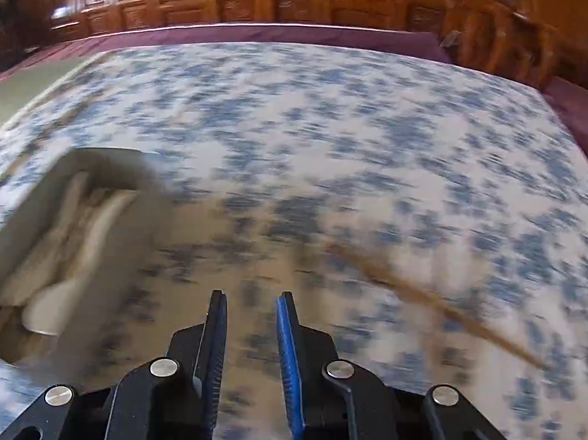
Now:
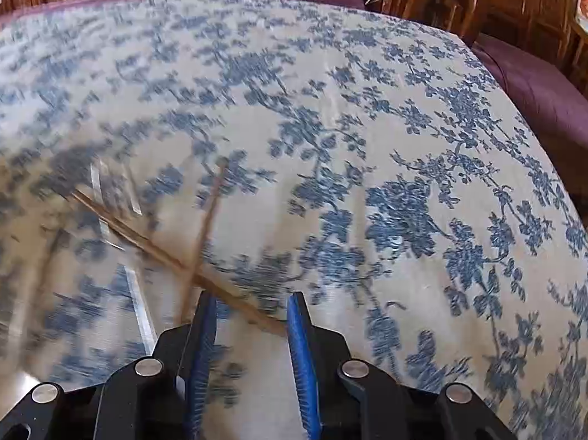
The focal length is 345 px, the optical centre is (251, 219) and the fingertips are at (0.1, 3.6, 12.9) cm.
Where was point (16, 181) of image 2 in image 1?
[241, 225]
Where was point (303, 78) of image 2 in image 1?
[447, 145]
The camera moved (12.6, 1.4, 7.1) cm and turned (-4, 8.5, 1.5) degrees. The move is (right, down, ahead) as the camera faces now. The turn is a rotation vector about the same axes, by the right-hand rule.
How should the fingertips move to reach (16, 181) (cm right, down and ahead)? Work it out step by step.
In image 1: (241, 225)
Lens distortion: too large to triangulate
Depth ~ 21.5 cm
Right of the camera ~ -17.7 cm
Down from the camera ~ -2.8 cm
From the fingertips = (right, down, depth) - fingertips = (-17.7, -2.8, 21.5) - (0.1, 3.6, 12.9) = (-17.8, -6.4, 8.6) cm
Between the fingers? no
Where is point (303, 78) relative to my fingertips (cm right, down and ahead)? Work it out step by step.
In image 1: (447, 145)
Lens distortion: too large to triangulate
Depth ~ 30.4 cm
Right of the camera ~ 4.9 cm
Down from the camera ~ -13.3 cm
From the fingertips = (right, down, depth) - fingertips = (4.9, -13.3, 30.4) - (0.1, 3.6, 12.9) = (4.8, -16.9, 17.5) cm
Between the fingers? no
